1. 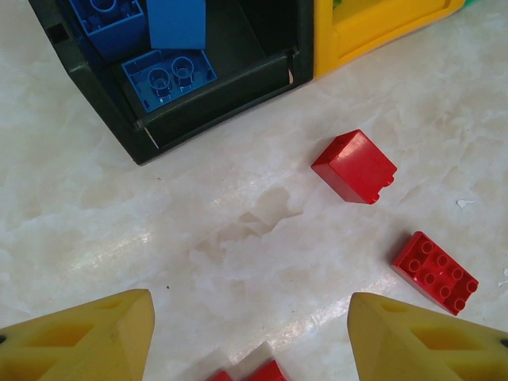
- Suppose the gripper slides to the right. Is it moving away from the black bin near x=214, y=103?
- Yes
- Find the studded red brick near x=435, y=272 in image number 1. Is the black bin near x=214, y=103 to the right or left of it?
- Left
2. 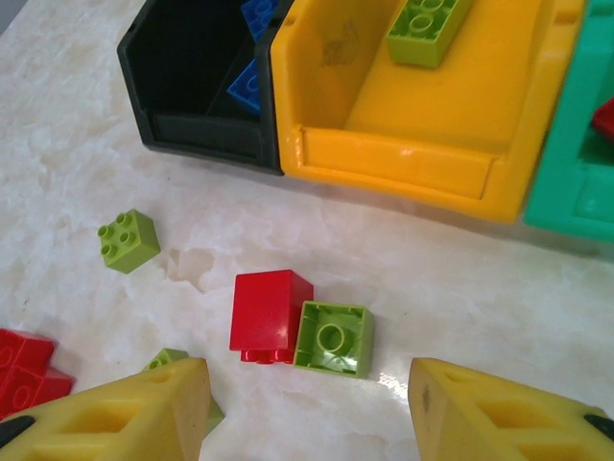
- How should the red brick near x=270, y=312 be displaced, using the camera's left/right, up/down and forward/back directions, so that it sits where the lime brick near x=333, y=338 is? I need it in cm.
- 3.1 cm to the right, 1.3 cm down, 0.2 cm forward
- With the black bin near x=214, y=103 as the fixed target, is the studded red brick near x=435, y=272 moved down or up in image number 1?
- Up
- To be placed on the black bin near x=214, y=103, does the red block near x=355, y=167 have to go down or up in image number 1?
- Up
